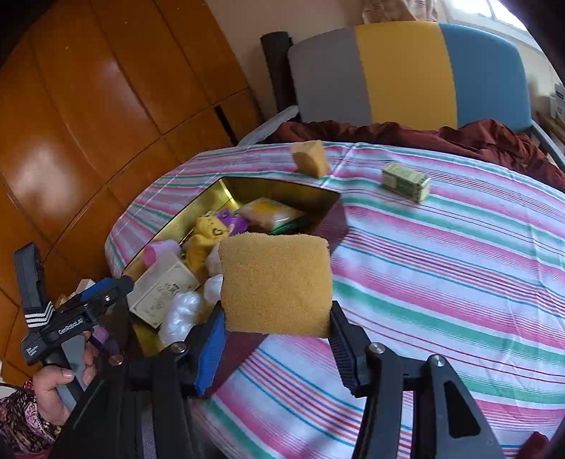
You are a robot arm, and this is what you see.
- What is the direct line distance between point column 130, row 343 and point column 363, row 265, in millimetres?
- My estimate is 383 mm.
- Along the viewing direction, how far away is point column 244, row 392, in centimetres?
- 16.2 cm.
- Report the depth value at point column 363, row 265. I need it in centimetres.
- Maybe 22.5 cm.
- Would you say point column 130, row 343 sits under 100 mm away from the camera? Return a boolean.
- false
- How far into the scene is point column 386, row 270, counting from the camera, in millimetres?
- Estimated at 211 mm.
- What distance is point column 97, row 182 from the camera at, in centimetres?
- Estimated at 71.8 cm.
